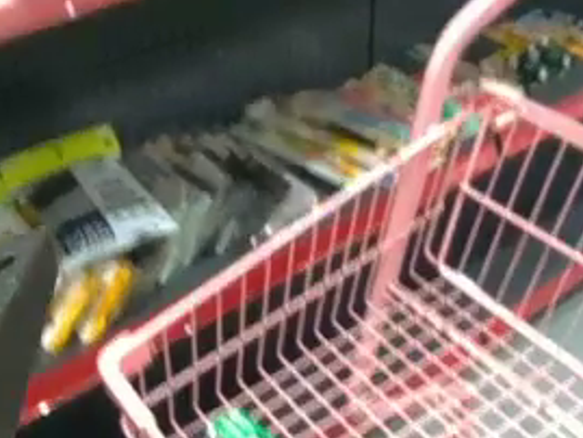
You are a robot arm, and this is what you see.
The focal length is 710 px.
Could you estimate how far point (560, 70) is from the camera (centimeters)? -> 123.4cm
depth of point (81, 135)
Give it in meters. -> 0.965m
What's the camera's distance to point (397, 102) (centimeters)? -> 114.8cm
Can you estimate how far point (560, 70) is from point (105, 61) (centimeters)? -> 74.9cm
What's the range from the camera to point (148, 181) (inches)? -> 37.4in
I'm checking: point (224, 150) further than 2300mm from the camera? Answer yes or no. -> No
